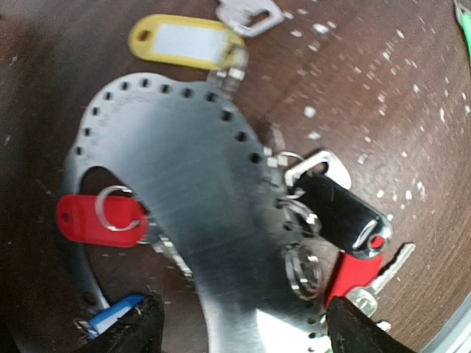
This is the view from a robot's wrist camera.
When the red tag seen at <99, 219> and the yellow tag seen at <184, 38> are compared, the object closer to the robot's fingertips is the red tag.
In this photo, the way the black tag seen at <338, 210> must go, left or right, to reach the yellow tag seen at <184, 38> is left.
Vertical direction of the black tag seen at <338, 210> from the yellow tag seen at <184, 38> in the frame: down
